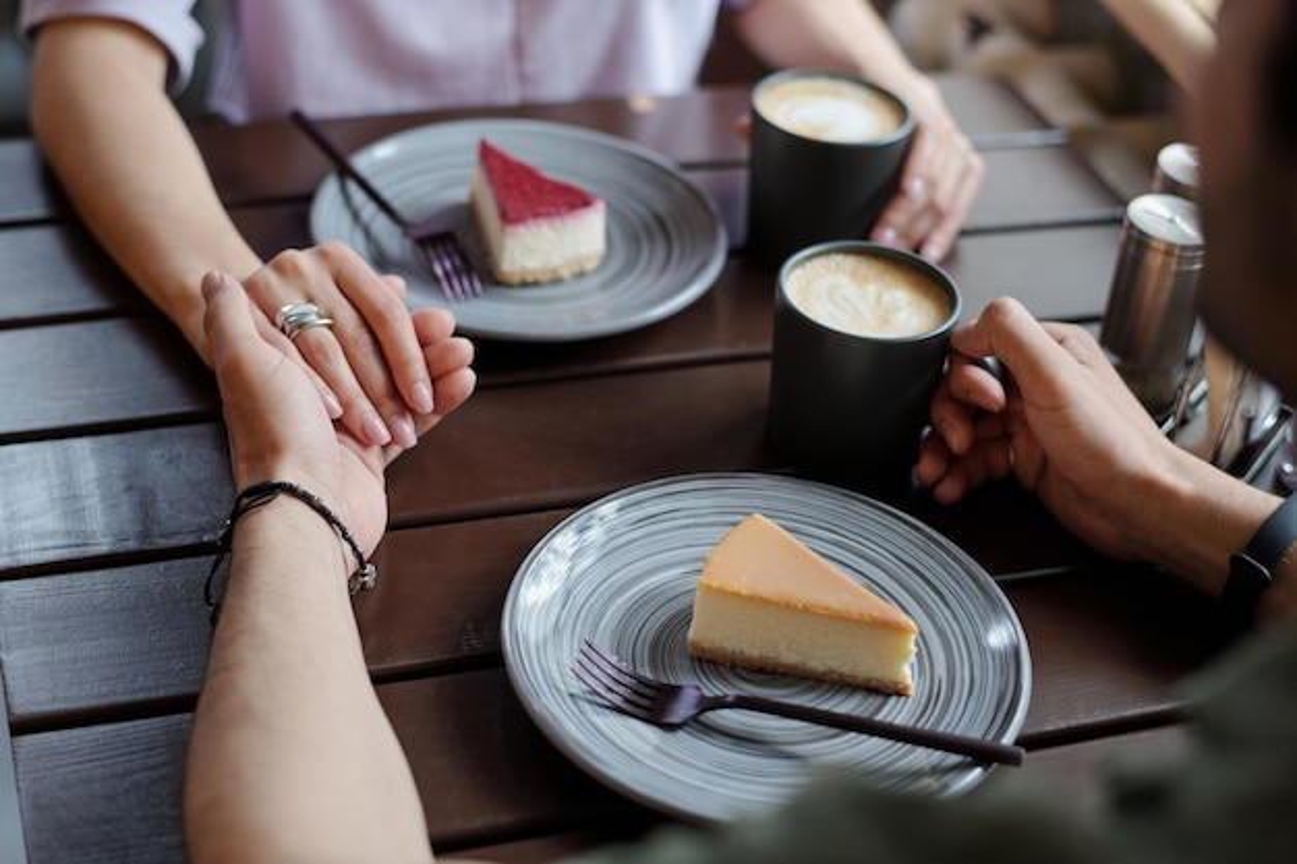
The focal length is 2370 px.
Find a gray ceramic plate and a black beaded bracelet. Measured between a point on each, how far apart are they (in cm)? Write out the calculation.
Gray ceramic plate: at (742, 749), depth: about 91.8 cm
Black beaded bracelet: at (311, 502), depth: about 99.7 cm
Offset in the image plane: about 20.1 cm
Depth offset = 99.7 - 91.8 = 7.9 cm
Total distance = sqrt(offset in the image plane^2 + depth offset^2) = sqrt(20.1^2 + 7.9^2) = 21.6 cm
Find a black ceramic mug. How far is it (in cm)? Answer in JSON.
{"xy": [858, 359], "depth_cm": 104.1}
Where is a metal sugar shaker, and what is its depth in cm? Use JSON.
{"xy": [1155, 299], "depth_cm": 113.1}
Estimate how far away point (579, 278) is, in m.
1.204
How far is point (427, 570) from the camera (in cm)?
101.1
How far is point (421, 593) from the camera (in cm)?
100.0
